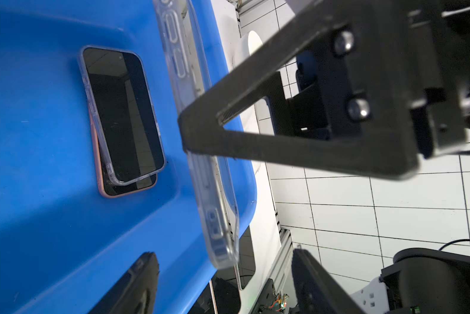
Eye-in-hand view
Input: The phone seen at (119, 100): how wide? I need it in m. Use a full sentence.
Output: The phone seen at (119, 100) is approximately 0.073 metres in width.
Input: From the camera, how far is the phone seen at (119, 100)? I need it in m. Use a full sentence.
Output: The camera depth at the phone seen at (119, 100) is 0.233 metres.
